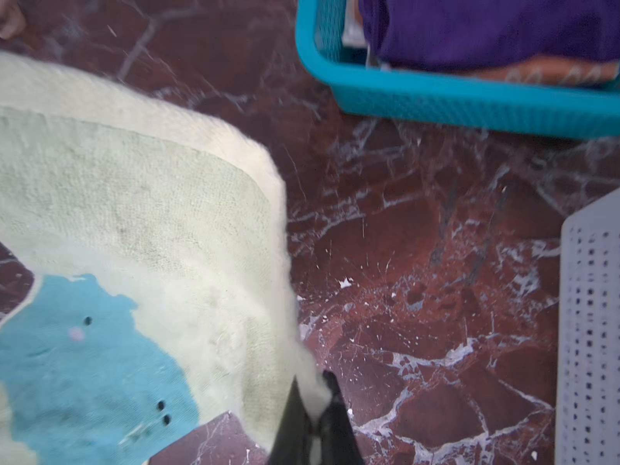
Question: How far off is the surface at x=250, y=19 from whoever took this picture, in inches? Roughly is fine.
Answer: 12 inches

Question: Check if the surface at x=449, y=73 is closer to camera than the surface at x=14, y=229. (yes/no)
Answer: no

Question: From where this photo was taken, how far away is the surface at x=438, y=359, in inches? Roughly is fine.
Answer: 11 inches

